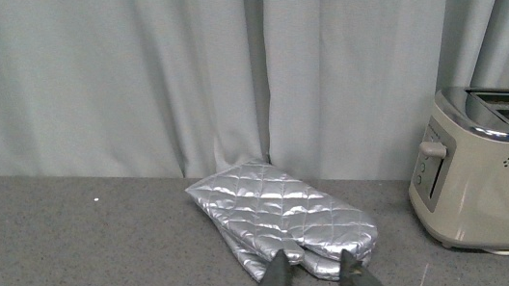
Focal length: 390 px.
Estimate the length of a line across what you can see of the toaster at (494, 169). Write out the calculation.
True size ≈ 23.5 cm
Edges: (494, 90), (494, 251)
Apparent size = 251 - 90 = 161 px
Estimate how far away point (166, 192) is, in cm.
64.2
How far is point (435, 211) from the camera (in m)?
0.523
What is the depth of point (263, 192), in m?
0.585
